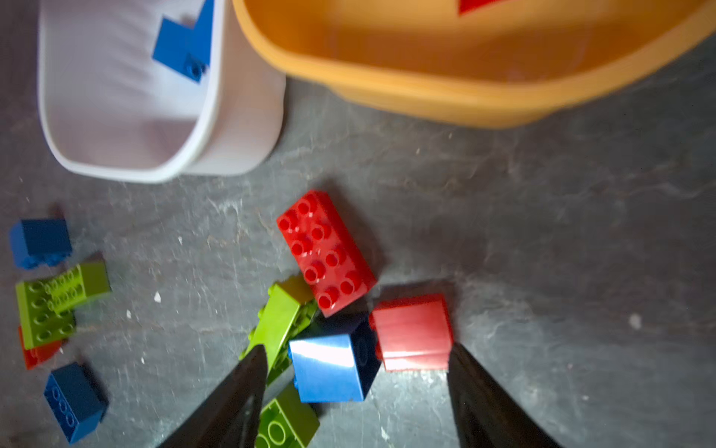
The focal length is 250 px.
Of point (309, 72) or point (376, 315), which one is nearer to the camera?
point (309, 72)

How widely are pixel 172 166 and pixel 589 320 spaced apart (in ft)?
0.68

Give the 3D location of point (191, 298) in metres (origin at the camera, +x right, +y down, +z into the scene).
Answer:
(-0.137, 0.064, 0.212)

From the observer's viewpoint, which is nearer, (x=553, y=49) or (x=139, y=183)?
(x=553, y=49)

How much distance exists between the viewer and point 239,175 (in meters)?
0.19

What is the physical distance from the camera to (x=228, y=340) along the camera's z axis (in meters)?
0.20

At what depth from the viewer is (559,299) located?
12.0 cm

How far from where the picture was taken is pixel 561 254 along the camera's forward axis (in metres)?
0.12

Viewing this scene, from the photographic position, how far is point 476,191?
0.13 meters

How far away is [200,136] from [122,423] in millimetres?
310

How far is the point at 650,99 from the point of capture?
107mm

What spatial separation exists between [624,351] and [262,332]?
17.7 centimetres

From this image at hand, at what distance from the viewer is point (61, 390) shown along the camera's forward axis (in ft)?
0.82

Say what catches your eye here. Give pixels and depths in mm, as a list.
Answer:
- red oblong brick [324,252]: 144 mm
- red square brick [412,331]: 131 mm
- green brick [280,318]: 142 mm
- blue square brick [333,364]: 131 mm

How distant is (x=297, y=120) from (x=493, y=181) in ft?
0.41

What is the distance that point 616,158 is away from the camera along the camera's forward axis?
0.367ft

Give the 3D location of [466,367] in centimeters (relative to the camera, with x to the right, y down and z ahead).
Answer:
(3.6, 4.4, 7.9)

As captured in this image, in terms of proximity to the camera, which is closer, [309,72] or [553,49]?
[309,72]
